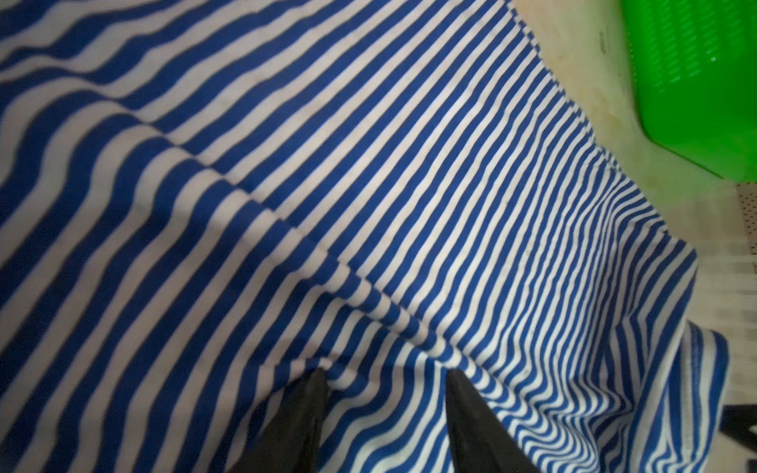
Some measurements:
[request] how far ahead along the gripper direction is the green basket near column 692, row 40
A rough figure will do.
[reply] 8 inches
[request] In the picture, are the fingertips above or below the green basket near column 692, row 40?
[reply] Below
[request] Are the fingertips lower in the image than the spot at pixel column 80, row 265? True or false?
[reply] True
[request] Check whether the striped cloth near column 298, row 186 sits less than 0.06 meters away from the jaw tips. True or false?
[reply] False
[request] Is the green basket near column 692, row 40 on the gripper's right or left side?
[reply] Right
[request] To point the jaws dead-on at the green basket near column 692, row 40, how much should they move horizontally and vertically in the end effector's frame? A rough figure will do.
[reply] 11 inches right, then 5 inches up
